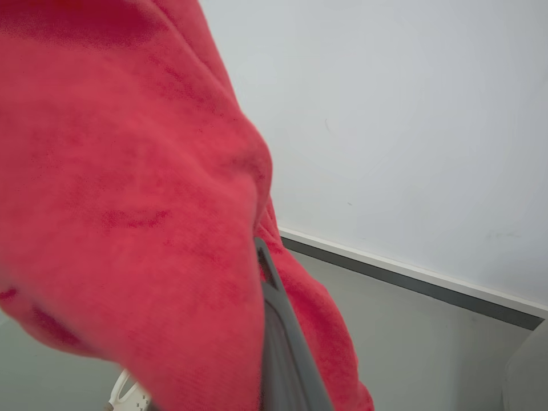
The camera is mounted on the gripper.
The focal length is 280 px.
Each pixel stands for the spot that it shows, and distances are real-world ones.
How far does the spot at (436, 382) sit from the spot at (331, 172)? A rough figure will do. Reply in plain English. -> Approximately 46 centimetres.
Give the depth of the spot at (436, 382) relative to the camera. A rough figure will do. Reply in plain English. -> Looks like 50 centimetres.
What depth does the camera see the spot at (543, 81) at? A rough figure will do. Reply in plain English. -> The spot at (543, 81) sits about 44 centimetres away.
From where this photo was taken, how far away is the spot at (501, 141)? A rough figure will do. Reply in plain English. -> Maybe 50 centimetres.
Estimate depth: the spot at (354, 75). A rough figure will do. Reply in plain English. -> The depth is 56 centimetres.
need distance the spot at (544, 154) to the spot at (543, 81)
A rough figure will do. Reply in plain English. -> ~12 centimetres
